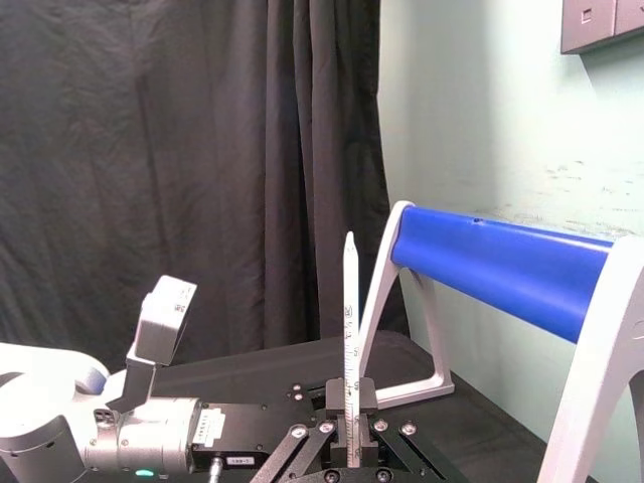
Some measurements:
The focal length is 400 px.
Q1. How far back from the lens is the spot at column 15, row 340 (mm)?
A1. 1259 millimetres

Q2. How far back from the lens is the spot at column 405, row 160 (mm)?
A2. 1195 millimetres

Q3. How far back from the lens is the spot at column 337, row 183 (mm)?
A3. 875 millimetres

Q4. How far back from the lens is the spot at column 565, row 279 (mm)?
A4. 266 millimetres

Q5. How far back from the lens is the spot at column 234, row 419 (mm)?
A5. 322 millimetres

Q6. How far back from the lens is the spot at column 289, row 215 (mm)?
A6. 1005 millimetres

